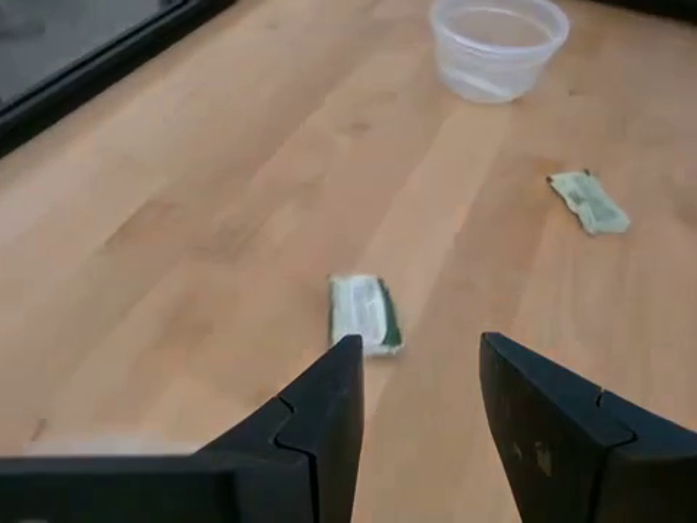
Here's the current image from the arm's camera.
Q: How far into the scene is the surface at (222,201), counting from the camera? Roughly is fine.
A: Its depth is about 310 mm.
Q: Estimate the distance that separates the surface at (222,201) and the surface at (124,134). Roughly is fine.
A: About 106 mm.
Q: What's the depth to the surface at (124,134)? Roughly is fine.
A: It's about 351 mm away.
